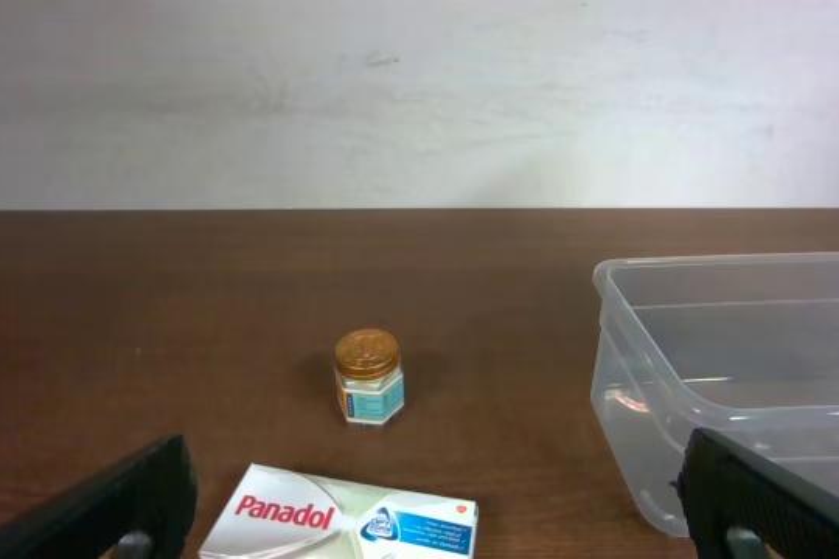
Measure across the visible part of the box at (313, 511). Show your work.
Actual size ≈ 12.3 cm
Edges: (222, 511), (477, 511)
Size in the image = 477 − 222 = 255 px
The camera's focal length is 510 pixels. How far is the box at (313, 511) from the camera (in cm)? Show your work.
Distance = focal length × actual size / size in the image = 510 × 12.3 / 255 = 24.6 cm
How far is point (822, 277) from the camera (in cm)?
32.5
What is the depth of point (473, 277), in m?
0.488
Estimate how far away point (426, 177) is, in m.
0.612
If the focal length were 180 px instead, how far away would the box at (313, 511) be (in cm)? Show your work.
Distance = focal length × actual size / size in the image = 180 × 12.3 / 255 = 8.7 cm
